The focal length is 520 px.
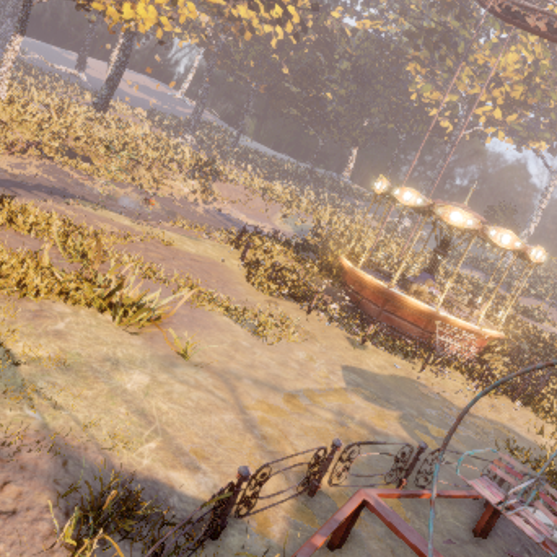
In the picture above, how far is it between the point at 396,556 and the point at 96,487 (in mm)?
4123

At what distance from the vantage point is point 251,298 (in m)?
15.9

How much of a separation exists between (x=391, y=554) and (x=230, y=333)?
6.43 meters

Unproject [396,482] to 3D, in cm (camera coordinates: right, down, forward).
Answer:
(205, 356, 889)

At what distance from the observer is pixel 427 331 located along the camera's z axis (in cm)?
2039

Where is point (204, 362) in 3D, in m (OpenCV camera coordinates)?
(-1.44, 1.66, 10.08)

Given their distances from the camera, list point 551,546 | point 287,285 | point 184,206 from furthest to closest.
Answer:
point 184,206 > point 287,285 > point 551,546

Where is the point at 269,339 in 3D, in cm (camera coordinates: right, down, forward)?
(-22, 155, 1291)

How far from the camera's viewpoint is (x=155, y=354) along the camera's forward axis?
943 cm

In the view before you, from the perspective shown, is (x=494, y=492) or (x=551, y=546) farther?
(x=551, y=546)

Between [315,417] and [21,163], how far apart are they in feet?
62.7

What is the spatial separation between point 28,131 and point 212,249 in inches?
526

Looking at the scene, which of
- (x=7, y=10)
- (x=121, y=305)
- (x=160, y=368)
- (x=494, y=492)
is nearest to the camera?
(x=494, y=492)

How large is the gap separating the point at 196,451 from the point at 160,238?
11394 mm

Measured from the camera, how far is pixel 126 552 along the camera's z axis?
4992 mm

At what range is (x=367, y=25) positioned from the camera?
63.4 meters

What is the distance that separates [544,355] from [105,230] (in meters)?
21.9

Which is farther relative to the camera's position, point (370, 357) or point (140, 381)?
point (370, 357)

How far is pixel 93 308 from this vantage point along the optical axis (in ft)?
33.5

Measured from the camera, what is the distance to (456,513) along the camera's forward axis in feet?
28.5

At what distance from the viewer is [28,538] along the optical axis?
4618 millimetres

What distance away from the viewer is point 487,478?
652 cm

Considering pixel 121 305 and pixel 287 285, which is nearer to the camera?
pixel 121 305
